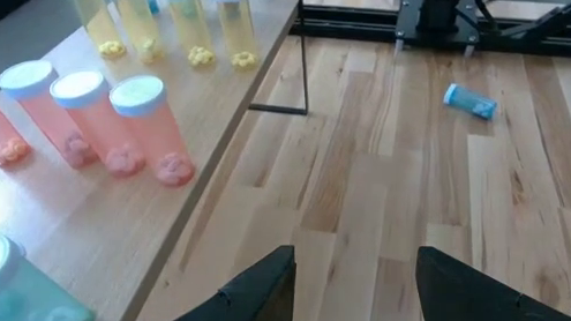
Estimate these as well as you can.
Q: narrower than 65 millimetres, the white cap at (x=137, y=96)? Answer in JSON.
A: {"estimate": true}
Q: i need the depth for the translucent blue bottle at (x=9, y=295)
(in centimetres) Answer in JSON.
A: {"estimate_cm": 12.9}
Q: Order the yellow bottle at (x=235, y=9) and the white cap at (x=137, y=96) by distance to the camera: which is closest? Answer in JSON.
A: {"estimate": "white cap"}
